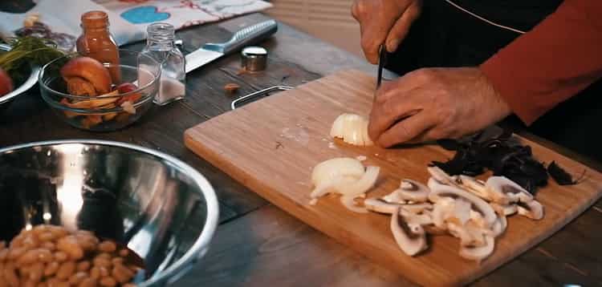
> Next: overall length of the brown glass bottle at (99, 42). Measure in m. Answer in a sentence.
End to end, the brown glass bottle at (99, 42) spans about 0.10 meters.
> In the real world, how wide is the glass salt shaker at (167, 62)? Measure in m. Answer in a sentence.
Measured across, the glass salt shaker at (167, 62) comes to 0.06 meters.
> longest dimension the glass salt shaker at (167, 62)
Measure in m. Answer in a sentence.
From one end to the other, the glass salt shaker at (167, 62) is roughly 0.10 meters.
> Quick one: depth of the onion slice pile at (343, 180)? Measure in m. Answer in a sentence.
From the viewpoint of this photo, the onion slice pile at (343, 180) is 1.15 meters away.
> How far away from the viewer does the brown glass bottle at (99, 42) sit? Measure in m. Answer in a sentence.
The brown glass bottle at (99, 42) is at a depth of 1.35 meters.
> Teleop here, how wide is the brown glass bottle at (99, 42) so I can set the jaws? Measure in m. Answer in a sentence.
The span of the brown glass bottle at (99, 42) from edge to edge is 0.05 meters.
